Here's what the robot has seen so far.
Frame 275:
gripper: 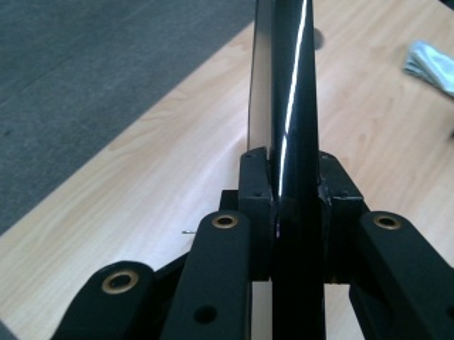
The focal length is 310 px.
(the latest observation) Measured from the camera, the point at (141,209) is 0.396 metres away.
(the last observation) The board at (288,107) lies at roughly 0.093 metres from the camera.
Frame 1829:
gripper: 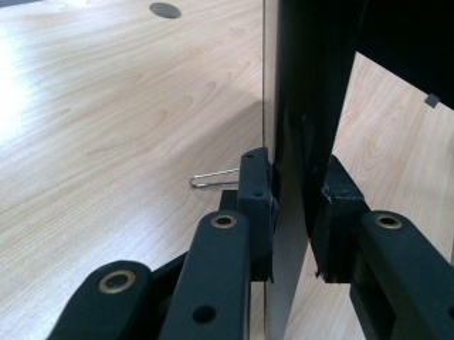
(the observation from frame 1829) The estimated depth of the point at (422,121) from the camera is 0.485 metres.
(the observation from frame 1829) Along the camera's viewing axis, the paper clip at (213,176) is 0.315 metres out.
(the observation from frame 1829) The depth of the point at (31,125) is 0.303 metres.
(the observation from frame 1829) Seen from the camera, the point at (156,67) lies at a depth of 0.402 metres.
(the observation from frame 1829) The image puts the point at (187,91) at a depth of 0.388 metres.
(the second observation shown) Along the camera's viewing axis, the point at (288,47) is 0.065 metres out.
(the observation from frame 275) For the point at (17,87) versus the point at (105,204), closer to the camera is the point at (105,204).
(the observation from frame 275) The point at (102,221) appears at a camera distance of 0.390 metres.
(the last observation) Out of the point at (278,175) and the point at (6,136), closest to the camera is the point at (278,175).
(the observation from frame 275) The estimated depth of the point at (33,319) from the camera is 0.355 metres.
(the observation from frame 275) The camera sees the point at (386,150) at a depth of 0.433 metres.
